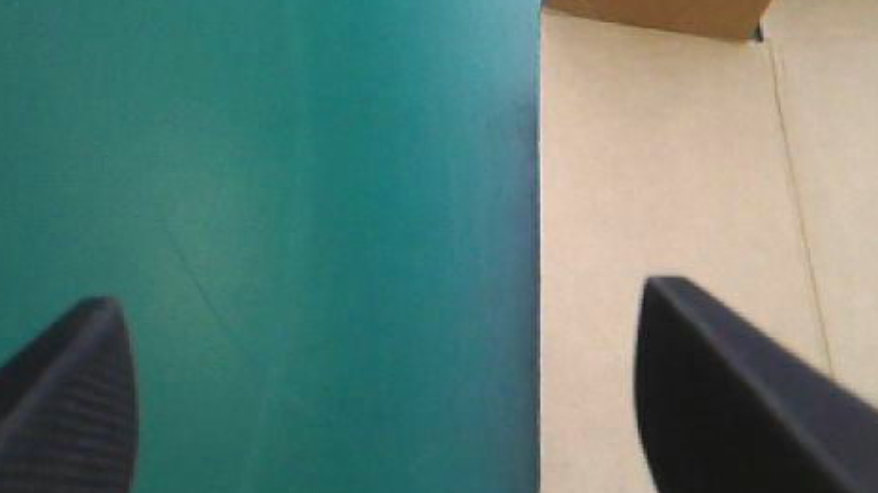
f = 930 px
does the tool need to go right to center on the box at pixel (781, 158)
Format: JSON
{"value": true}
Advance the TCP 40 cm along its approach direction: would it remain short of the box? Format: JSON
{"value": false}
